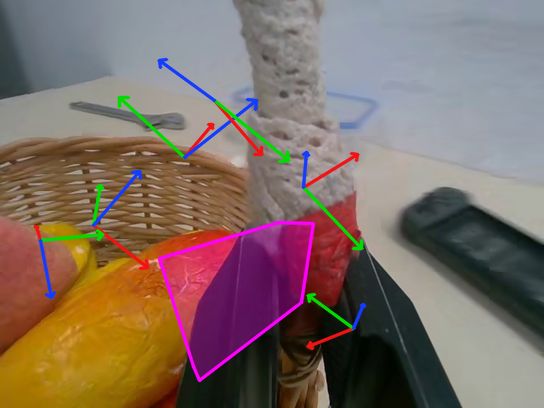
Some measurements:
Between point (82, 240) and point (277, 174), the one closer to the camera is point (277, 174).
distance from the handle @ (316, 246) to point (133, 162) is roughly 184 millimeters
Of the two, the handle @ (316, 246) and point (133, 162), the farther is point (133, 162).
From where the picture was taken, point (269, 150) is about 63 millimeters away.
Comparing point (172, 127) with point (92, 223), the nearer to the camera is point (92, 223).
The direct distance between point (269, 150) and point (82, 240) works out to 156 millimeters.
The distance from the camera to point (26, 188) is 208 millimeters.
